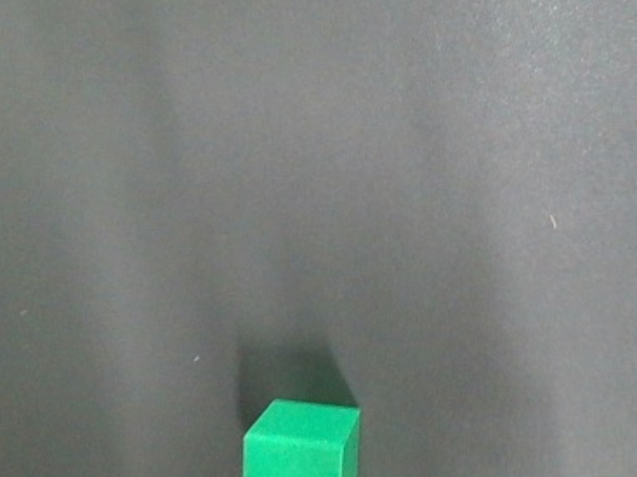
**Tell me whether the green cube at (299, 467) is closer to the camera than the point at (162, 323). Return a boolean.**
True

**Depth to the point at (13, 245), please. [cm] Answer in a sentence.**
Looking through the camera, the point at (13, 245) is about 27.8 centimetres away.

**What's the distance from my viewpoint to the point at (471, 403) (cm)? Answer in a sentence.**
The point at (471, 403) sits 24.5 centimetres from the camera.

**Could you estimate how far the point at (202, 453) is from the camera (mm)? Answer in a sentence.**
Relative to the camera, the point at (202, 453) sits at a depth of 271 millimetres.

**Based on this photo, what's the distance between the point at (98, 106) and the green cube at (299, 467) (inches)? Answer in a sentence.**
The distance separating the point at (98, 106) and the green cube at (299, 467) is roughly 5.9 inches.

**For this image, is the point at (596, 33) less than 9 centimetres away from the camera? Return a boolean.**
False

